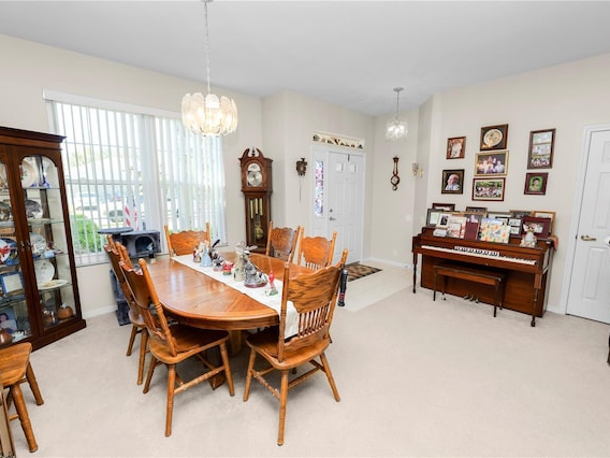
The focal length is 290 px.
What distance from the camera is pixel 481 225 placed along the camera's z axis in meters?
3.28

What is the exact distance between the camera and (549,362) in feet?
7.45

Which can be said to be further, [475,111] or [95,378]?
[475,111]

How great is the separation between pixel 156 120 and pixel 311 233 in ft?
8.21

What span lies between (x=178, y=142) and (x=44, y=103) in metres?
1.20

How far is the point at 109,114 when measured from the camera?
10.2 feet

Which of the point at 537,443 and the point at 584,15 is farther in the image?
the point at 584,15

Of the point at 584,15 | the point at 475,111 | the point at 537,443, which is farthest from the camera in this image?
the point at 475,111

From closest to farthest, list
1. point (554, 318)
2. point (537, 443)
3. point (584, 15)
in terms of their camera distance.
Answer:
point (537, 443), point (584, 15), point (554, 318)

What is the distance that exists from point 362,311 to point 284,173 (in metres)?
2.09

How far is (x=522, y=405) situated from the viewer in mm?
1842

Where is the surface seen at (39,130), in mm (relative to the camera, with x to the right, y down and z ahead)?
(-2460, -913, 2787)

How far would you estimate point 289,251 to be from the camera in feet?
9.49

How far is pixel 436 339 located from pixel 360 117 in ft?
12.1

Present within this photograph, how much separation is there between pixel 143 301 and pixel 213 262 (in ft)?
2.95

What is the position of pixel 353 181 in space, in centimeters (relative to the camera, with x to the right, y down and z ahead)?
(86, -83, 502)

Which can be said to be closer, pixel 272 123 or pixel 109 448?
pixel 109 448

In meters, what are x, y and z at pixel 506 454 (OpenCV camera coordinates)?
(1.07, 1.20, 1.51)

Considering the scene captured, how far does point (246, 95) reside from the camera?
4061 millimetres

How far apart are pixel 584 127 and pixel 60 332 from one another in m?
5.48

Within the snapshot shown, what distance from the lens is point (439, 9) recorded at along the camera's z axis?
2097 mm

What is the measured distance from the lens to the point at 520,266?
2850mm

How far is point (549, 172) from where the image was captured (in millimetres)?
3112
